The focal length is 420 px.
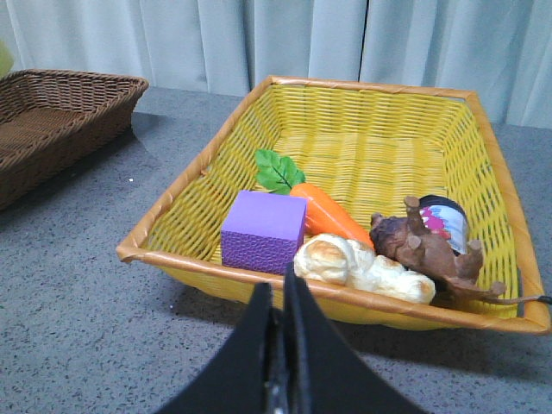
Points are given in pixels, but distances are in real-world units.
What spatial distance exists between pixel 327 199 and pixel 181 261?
6.57 inches

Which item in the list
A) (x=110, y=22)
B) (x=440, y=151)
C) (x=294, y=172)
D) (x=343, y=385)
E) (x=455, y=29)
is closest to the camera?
(x=343, y=385)

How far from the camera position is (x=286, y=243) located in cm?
31.5

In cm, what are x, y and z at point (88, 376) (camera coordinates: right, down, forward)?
(-12.7, 12.3, 29.5)

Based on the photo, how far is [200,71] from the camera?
31.31 inches

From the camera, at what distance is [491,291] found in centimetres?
27.7

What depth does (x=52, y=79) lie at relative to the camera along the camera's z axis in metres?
0.68

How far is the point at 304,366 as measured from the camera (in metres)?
0.07

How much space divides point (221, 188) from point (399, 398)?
39.4cm

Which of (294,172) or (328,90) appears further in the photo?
(328,90)

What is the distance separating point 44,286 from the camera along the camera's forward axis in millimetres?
367

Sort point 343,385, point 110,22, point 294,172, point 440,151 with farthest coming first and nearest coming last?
point 110,22 > point 440,151 > point 294,172 > point 343,385

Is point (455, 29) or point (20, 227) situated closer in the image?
point (20, 227)

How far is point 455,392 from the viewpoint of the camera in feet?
0.94

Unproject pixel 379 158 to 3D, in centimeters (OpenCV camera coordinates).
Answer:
(13.9, -5.1, 55.5)

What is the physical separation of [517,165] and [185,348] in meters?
0.49

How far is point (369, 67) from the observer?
0.70 metres

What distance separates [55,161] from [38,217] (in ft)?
0.26

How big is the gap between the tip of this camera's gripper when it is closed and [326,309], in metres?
0.20

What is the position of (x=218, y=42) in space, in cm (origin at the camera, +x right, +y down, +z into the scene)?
(-9.6, -27.0, 74.6)

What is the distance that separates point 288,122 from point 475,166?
0.26 metres

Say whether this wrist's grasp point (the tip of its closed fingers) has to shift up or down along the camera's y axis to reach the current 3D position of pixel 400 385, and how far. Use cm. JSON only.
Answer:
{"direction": "down", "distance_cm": 9.6}

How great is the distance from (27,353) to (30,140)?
37.8 cm

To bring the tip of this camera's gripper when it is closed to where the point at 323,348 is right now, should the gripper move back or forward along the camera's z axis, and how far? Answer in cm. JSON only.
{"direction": "back", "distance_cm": 3.8}

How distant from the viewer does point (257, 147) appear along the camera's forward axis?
53.6 cm

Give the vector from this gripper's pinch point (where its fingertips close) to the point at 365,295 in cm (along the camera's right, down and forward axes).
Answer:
(5.6, 3.1, 15.7)

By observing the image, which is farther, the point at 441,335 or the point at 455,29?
the point at 455,29
